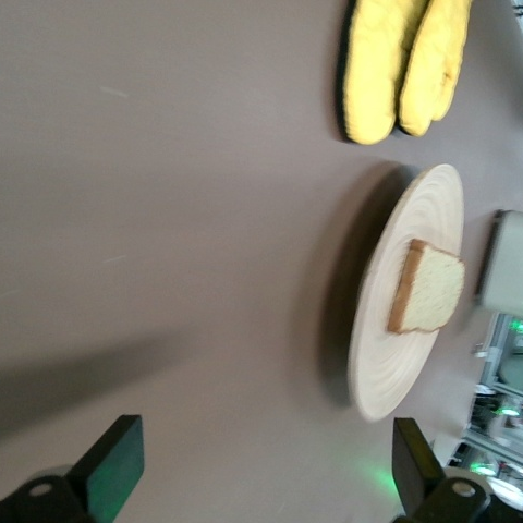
In order to align with the bread near column 432, row 280, should the arm translate left or right? Format: JSON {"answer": "right"}
What's the approach distance from the fingertips to the bread near column 432, row 280 (cm)? Format: JSON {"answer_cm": 29.7}
